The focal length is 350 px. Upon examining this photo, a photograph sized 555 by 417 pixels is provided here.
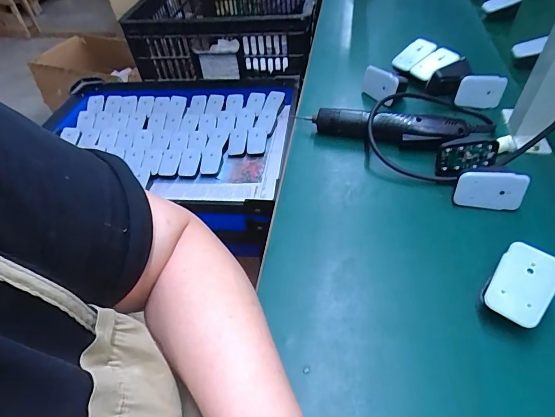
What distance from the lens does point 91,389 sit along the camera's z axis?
6.14 inches

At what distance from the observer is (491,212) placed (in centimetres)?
39.7

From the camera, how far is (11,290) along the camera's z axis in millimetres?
140

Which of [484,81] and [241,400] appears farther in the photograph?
[484,81]

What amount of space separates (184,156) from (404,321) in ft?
2.039

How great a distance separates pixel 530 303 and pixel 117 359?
1.039 feet

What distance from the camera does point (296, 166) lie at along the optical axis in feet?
1.563

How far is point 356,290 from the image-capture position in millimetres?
350

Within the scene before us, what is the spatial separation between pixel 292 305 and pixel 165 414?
0.560 ft

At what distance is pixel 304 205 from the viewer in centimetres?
43.0

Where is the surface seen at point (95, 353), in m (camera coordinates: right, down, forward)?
(-0.089, 0.071, 0.172)

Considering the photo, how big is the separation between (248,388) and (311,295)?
0.167m

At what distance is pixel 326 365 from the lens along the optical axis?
0.997ft

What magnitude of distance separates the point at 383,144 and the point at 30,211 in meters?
0.413

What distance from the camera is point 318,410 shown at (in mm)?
282

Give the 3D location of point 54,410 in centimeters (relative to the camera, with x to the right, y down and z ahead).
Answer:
(-9.3, 8.5, 14.8)

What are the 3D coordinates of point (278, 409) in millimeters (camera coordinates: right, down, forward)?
(1, 106, 186)

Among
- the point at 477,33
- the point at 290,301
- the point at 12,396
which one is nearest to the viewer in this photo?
the point at 12,396

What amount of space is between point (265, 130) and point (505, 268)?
0.591 m

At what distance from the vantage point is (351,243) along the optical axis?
0.392 m

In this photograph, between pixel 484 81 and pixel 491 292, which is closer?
pixel 491 292

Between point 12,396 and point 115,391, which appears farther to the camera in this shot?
point 115,391

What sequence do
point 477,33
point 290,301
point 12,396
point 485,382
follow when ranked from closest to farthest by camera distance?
1. point 12,396
2. point 485,382
3. point 290,301
4. point 477,33
